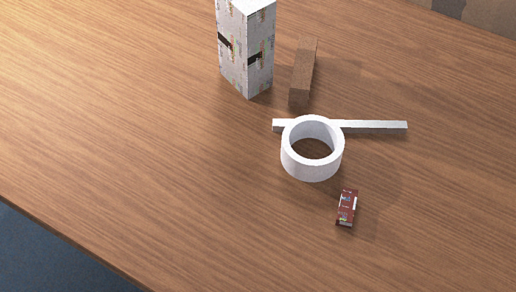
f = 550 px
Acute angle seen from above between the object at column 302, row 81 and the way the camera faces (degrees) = 9
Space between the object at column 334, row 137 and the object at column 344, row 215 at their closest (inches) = 1.2
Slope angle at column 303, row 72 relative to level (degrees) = 0
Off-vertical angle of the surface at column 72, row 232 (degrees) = 90
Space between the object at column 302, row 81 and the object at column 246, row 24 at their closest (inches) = 1.3
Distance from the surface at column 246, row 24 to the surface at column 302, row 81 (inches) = 6.3
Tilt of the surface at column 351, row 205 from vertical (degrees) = 90
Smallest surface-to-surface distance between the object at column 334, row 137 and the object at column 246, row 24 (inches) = 4.3
